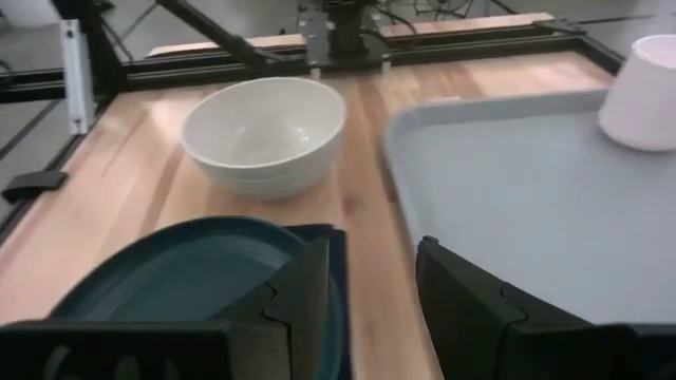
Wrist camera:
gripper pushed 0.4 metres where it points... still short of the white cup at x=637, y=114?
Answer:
no
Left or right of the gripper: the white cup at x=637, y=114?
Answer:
Going by the photo, right.
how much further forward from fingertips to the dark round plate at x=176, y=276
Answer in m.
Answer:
The dark round plate at x=176, y=276 is 0.124 metres ahead.
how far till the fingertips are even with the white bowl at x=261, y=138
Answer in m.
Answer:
Approx. 0.271 metres.
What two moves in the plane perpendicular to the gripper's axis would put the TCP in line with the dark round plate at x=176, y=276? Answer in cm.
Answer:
It's 13.3 centimetres left and 9.5 centimetres down.
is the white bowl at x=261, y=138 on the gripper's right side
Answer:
no
